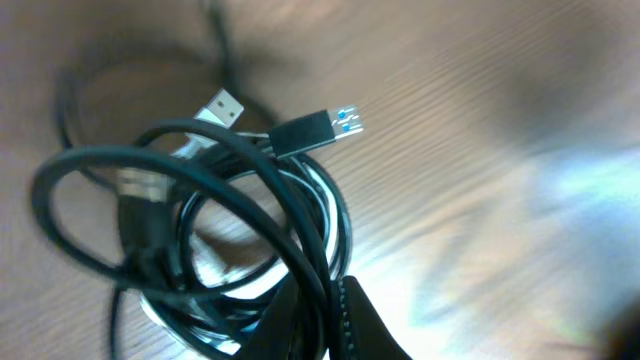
1. Which is nearer in depth, the spot at pixel (x=395, y=215) or the spot at pixel (x=250, y=278)? Return JSON.
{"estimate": "spot at pixel (x=250, y=278)"}
2. Please determine how far apart the spot at pixel (x=120, y=346) and the spot at pixel (x=530, y=92) are. Report lengths in centimeters. Roughly is fine. Return JSON.
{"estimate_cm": 32}
3. Is the spot at pixel (x=130, y=76) at less than 8 centimetres from the camera? Return JSON.
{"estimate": false}
4. distance camera the spot at pixel (x=64, y=110)
Report lengths in centimeters. Roughly is fine. Return JSON.
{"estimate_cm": 16}
